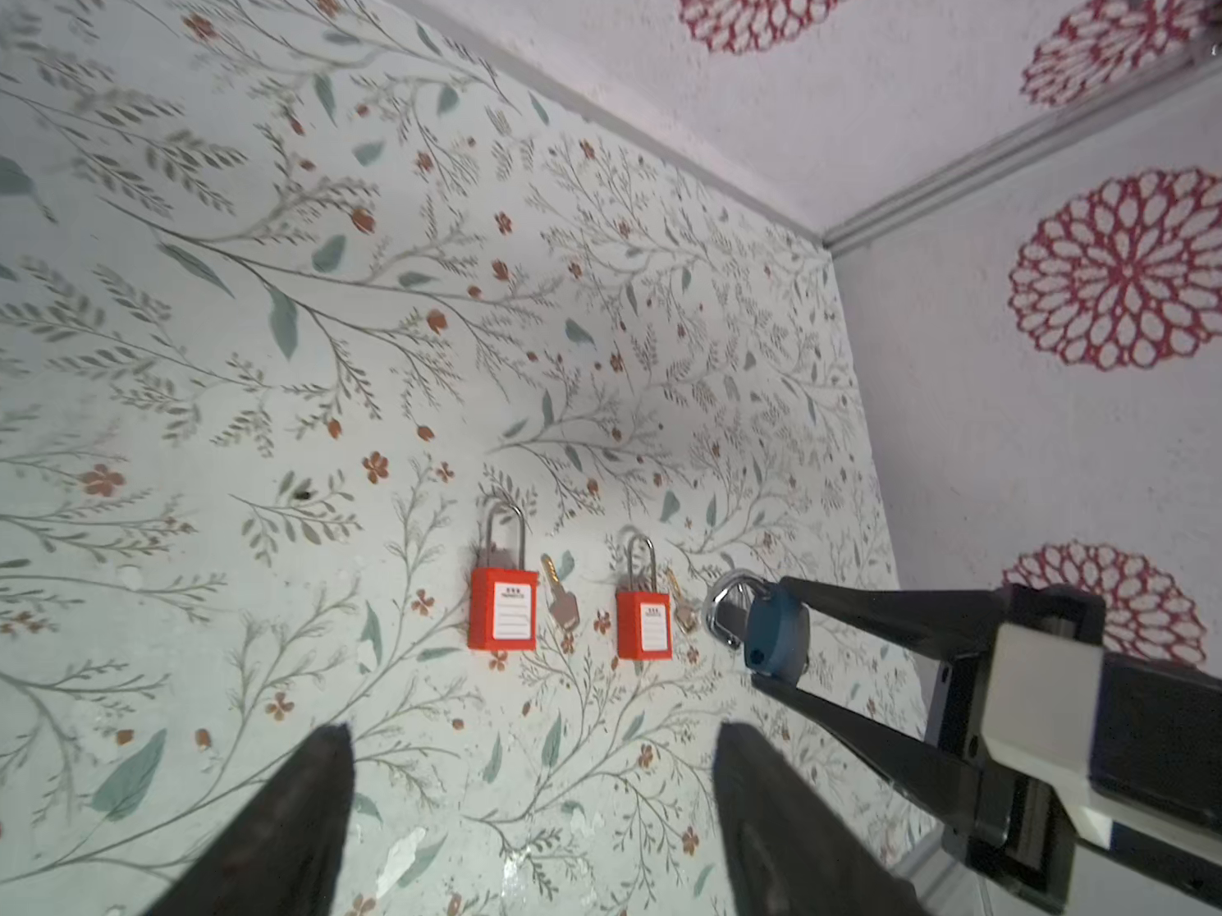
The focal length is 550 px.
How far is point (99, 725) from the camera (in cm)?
23.0
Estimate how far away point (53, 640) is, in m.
0.228
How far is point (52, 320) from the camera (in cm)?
24.9
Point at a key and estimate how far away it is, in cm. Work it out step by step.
Pixel: (565, 606)
Opposite edges: (552, 560), (569, 631)
Size in the image = sqrt((569 - 552)**2 + (631 - 560)**2) = 73 px
Physical size ~ 4.8 cm
Depth = focal length * physical size / size in the image = 550 * 4.8 / 73 = 36.2 cm
